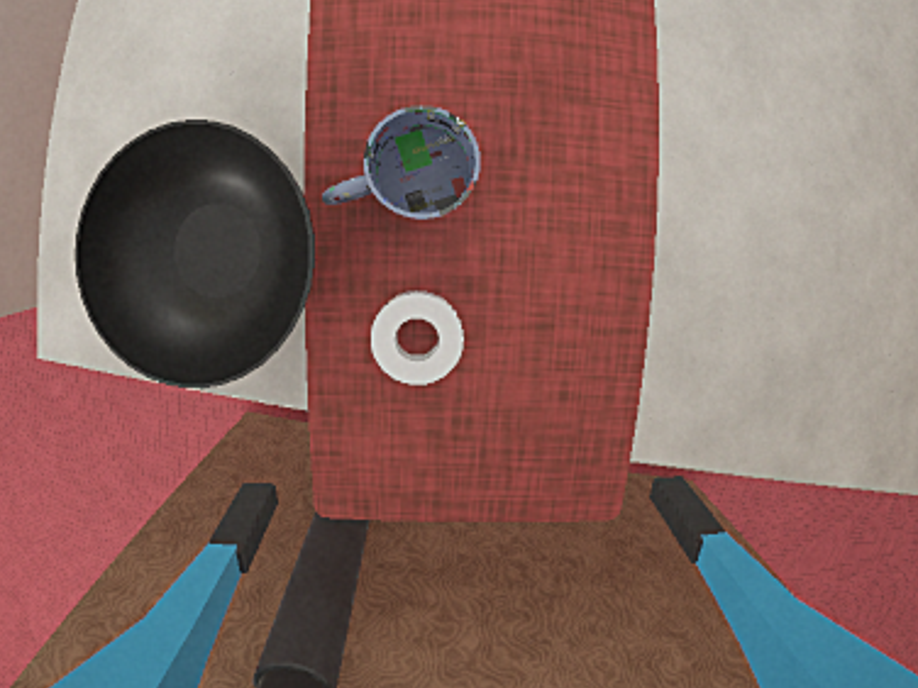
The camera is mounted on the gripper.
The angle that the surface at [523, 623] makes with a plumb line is 0°.
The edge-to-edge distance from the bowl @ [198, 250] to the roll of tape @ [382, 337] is 5 cm.
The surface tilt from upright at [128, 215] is 39°.
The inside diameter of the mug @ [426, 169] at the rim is 7 cm.
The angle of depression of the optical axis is 77°.
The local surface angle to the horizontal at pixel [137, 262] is 41°.
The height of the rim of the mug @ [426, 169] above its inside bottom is 5 cm.
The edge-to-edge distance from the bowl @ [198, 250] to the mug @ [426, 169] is 1 cm.
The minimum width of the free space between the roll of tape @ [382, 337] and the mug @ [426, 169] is 5 cm.
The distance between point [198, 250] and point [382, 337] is 16 cm.
